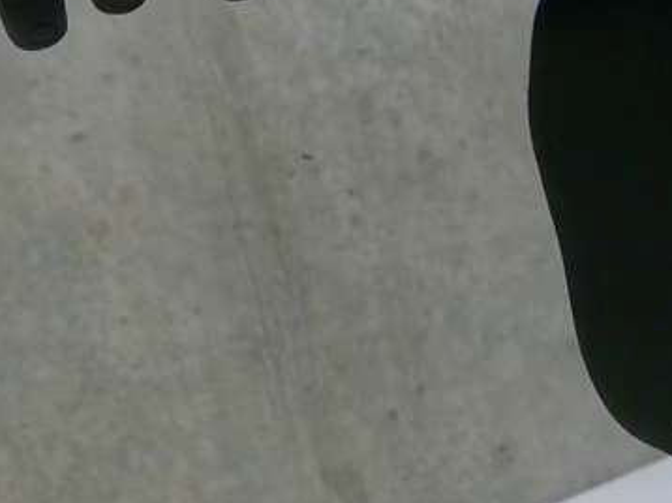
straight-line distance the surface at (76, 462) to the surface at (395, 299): 346mm
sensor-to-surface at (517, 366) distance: 808mm
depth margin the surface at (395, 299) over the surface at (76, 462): 124mm
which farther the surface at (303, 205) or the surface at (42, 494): the surface at (303, 205)
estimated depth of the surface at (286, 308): 714mm
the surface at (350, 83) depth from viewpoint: 750mm
